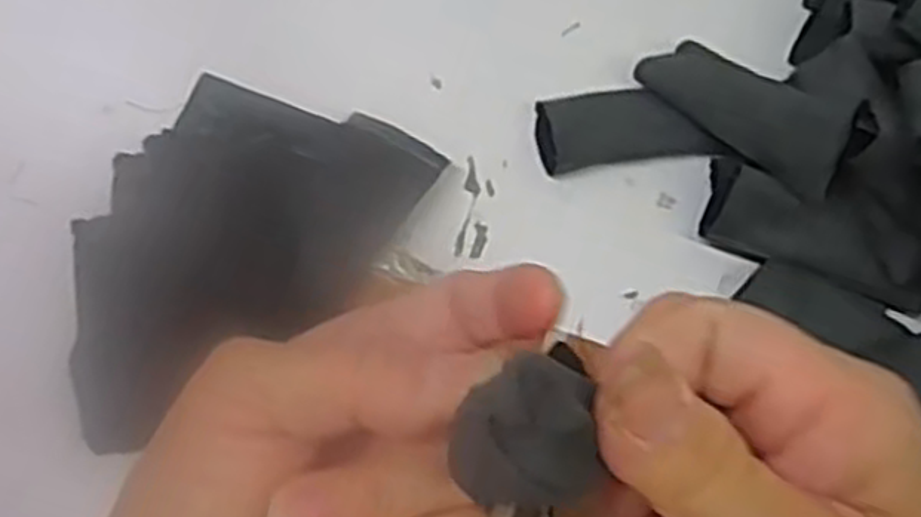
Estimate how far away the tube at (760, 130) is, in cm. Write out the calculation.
Endpoints: (634, 73), (846, 148)
Real size ≈ 10.2 cm
Size in pixels = sqrt((846 - 634)^2 + (148 - 73)^2) = 225 px
Focal length ≈ 1010 px
Depth = focal length * real size / size in pixels = 1010 * 10.2 / 225 = 45.8 cm
